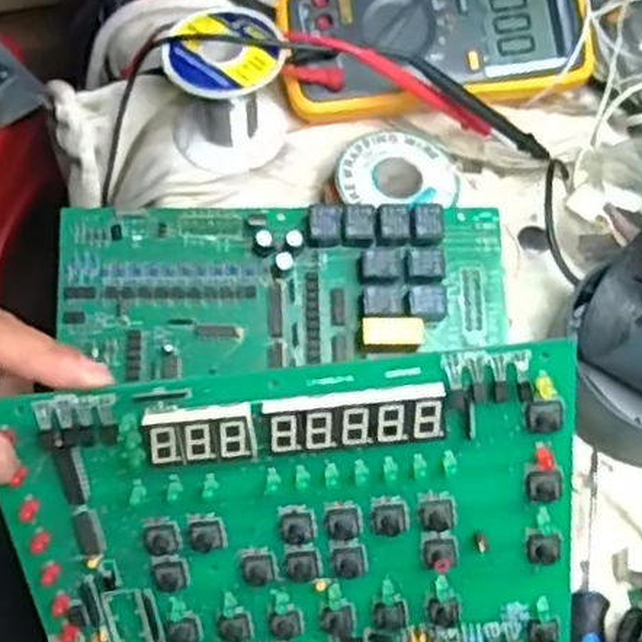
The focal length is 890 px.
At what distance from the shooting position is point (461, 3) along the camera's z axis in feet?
1.757

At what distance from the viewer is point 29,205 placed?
83.2 centimetres

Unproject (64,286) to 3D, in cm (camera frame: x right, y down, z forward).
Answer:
(-13.1, -1.7, 45.2)

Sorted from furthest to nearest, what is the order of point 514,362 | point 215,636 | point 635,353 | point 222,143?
point 222,143
point 635,353
point 215,636
point 514,362

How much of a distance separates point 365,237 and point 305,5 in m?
0.165

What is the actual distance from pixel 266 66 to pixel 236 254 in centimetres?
10.4

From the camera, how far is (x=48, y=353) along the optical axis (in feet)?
1.031

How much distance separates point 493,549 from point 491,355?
0.087m

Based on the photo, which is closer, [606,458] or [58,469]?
[58,469]

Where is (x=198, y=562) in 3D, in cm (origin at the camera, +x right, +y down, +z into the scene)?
(-5.0, 9.8, 35.5)

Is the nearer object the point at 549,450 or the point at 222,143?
the point at 549,450

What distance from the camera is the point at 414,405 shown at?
313 mm

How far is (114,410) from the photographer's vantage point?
1.055 ft

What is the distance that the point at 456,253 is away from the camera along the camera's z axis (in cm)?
47.0

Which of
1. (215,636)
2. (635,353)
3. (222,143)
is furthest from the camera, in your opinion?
(222,143)

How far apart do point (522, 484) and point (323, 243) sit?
0.174 metres

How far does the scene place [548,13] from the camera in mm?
538

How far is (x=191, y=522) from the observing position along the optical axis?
344mm

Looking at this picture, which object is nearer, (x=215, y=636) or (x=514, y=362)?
(x=514, y=362)

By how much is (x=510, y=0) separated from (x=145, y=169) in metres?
0.234

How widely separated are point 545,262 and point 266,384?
0.256m

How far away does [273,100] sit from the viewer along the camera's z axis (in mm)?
536

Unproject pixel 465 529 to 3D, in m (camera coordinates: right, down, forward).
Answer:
(0.056, 0.081, 0.345)
